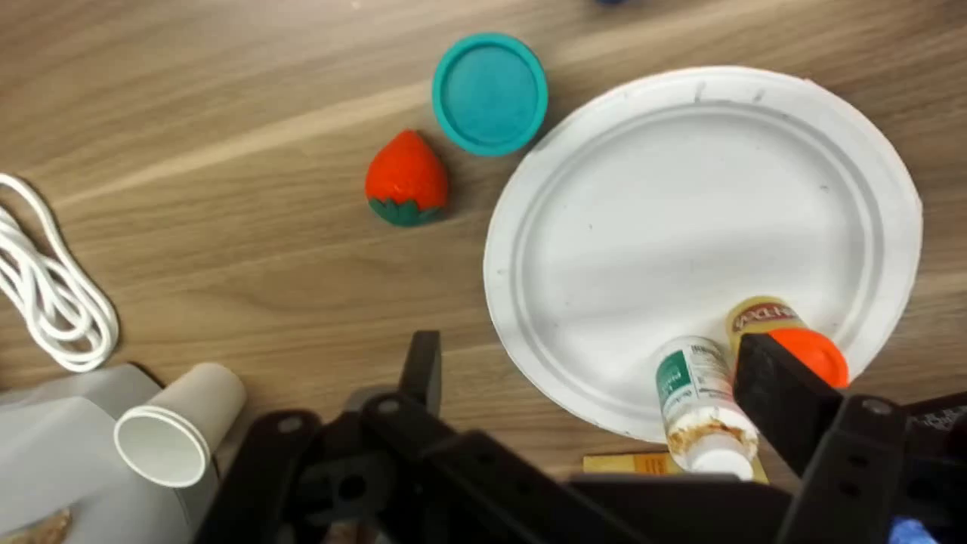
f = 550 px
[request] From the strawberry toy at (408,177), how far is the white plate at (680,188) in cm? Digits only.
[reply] 14.2
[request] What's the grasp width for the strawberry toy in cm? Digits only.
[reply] 4.4
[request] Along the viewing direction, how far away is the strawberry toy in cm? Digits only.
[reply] 27.5
